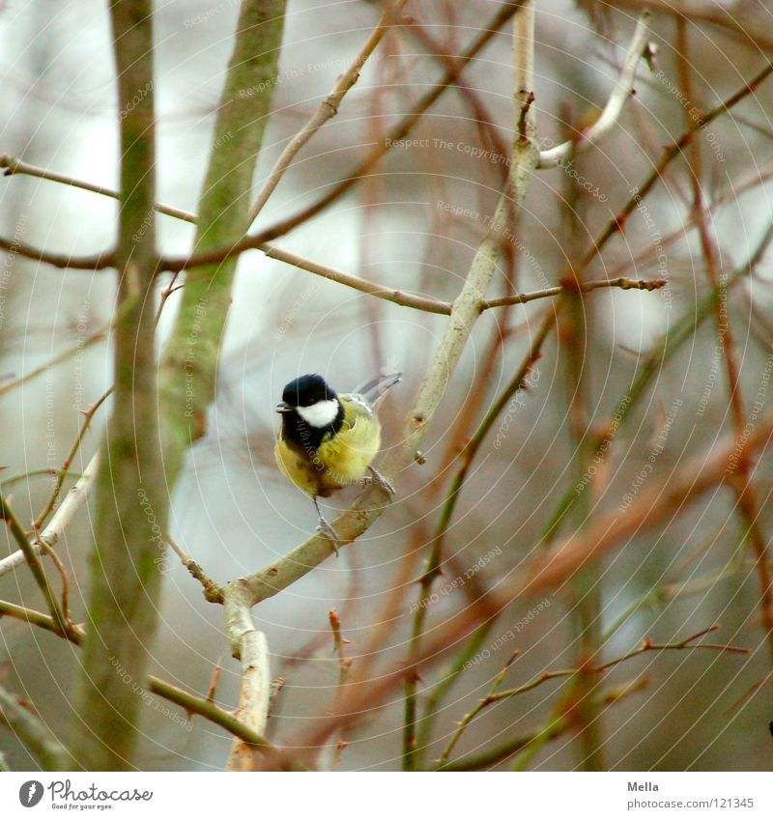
Query: I'd like the distance from the camera to the great tit @ (329, 438).
a) 1746 mm b) 1240 mm c) 626 mm d) 881 mm
Result: c
Query: Is the surface at (197, 63) nearer than 300 mm to the camera or not?
a) No b) Yes
Result: a
Query: Let me know the depth of the surface at (545, 240).
a) 337 mm b) 1036 mm c) 590 mm d) 192 mm
Result: c
Query: Work out how far the surface at (552, 247) is from the camera's viewpoint.
a) 1344 mm b) 589 mm c) 890 mm
Result: b
Query: What's the distance to the surface at (443, 39) from the camera position?
a) 283 mm b) 135 mm c) 594 mm
Result: c
Query: distance the great tit @ (329, 438) and the surface at (197, 63)
a) 345 mm b) 207 mm c) 124 mm d) 574 mm
Result: b
Query: Determine the distance from the surface at (545, 240) to the surface at (443, 39).
a) 117 mm b) 523 mm c) 248 mm
Result: a
